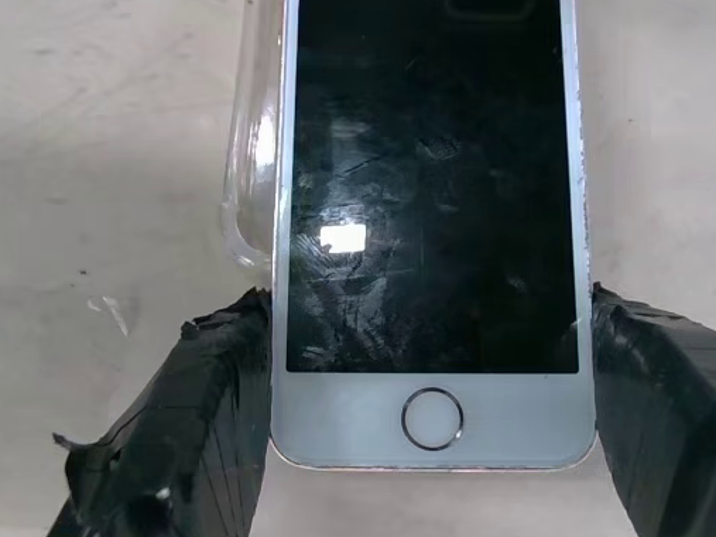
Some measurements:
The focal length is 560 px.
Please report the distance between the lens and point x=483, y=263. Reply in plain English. I'd say 0.094 m.
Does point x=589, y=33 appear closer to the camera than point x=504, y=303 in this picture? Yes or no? No
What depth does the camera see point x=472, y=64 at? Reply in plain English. About 0.099 m.
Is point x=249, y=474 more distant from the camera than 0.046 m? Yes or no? Yes
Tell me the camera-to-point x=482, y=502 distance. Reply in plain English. Its depth is about 0.104 m.
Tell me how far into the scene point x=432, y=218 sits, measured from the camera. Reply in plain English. About 0.096 m.
